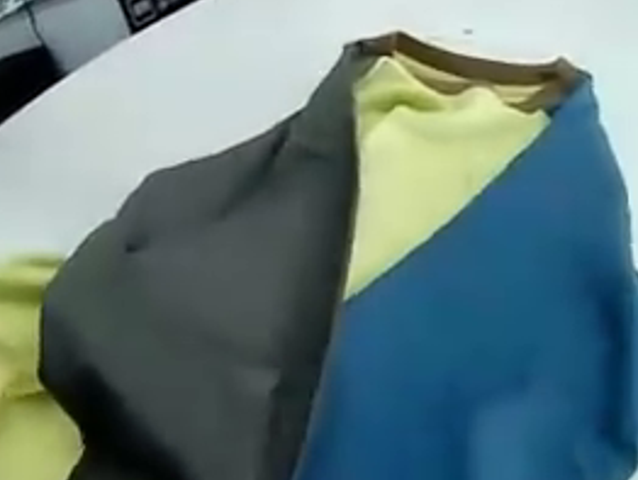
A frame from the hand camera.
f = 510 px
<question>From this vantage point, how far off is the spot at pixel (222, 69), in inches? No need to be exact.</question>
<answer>18 in</answer>
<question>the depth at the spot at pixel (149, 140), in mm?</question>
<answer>376 mm</answer>
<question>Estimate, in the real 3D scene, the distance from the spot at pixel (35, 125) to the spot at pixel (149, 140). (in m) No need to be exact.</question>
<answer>0.21 m</answer>
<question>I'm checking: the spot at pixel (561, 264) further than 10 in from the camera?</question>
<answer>no</answer>
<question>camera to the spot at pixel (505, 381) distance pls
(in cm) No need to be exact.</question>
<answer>17 cm</answer>
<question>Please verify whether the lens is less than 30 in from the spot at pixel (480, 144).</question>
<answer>yes</answer>
